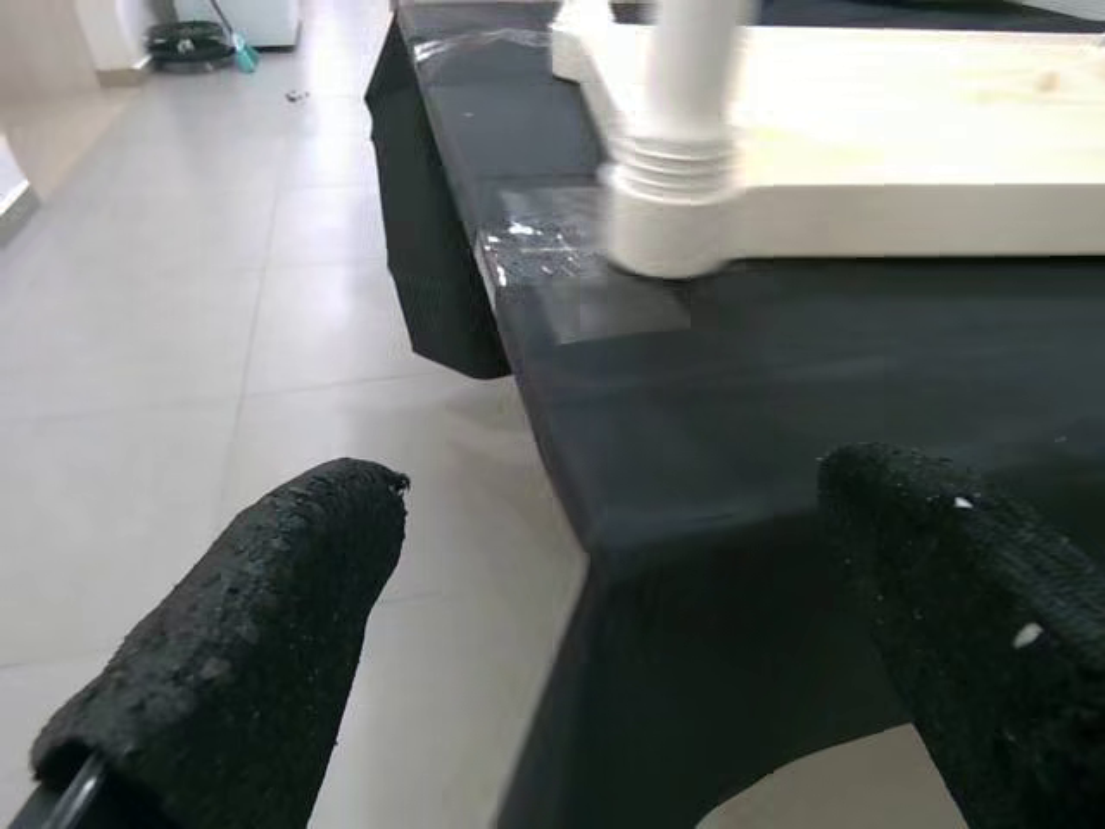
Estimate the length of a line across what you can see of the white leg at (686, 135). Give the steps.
Actual size ≈ 3.8 cm
Edge pixels: (625, 129), (732, 141)
Size in the image = √((732 - 625)² + (141 - 129)²) = 108 px
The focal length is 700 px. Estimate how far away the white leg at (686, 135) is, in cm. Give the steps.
Distance = focal length × actual size / size in the image = 700 × 3.8 / 108 = 24.6 cm
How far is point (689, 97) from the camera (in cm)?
23.7
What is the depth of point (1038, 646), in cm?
6.0
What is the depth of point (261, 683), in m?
0.062
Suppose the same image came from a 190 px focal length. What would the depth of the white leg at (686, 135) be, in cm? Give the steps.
Distance = focal length × actual size / size in the image = 190 × 3.8 / 108 = 6.7 cm
